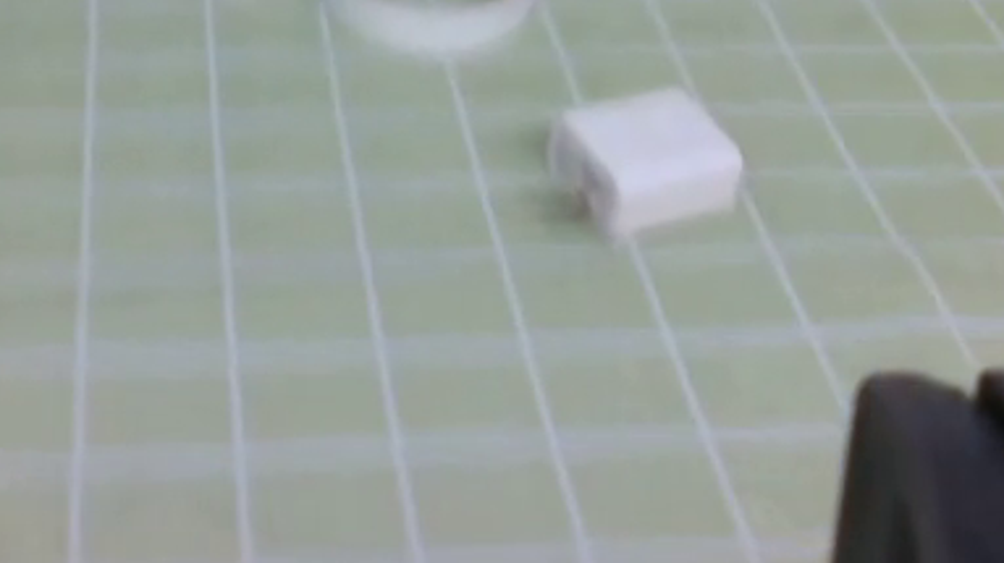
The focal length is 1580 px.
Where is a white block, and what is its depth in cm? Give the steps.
Position in the image: (648, 161)
Opposite edges: (561, 183), (730, 136)
Span in pixels = √((730 − 561)² + (183 − 136)²) = 175 px
Physical span ≈ 6.2 cm
Distance from the camera = focal length × physical span / span in pixels = 1580 × 6.2 / 175 = 56.0 cm
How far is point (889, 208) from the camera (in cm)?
58.8
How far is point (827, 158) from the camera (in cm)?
60.9
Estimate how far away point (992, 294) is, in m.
0.55
